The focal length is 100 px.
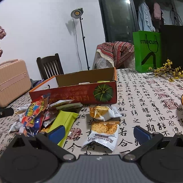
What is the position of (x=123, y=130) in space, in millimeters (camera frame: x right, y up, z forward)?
(67, -82, 202)

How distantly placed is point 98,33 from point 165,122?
78.15 inches

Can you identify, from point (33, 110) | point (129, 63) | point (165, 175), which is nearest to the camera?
point (165, 175)

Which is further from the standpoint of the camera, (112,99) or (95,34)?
(95,34)

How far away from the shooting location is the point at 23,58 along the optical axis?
2.546 ft

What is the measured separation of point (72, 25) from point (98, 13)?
0.557 m

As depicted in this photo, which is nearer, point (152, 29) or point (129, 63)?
point (129, 63)

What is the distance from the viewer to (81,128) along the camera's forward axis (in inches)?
9.24

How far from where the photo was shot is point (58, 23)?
4.351 ft

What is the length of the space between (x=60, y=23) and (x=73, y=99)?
1.612 meters

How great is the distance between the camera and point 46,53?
112.9 centimetres

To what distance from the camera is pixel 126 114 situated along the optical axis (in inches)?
9.91

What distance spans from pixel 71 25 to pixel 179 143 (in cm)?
221.7

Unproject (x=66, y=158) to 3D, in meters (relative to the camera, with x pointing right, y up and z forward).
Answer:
(-0.016, -0.039, 0.052)

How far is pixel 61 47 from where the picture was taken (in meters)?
1.479

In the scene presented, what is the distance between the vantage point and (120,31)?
1.791m

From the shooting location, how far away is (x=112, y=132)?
19.0cm

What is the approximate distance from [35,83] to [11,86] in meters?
0.225

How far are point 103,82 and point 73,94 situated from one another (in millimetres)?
100

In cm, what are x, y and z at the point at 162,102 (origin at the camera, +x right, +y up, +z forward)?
(21.4, -2.9, 26.6)

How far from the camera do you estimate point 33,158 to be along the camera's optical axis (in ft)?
0.150

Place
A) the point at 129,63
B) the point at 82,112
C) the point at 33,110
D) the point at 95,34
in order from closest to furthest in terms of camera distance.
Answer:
the point at 33,110 → the point at 82,112 → the point at 129,63 → the point at 95,34

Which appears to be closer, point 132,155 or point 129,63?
point 132,155
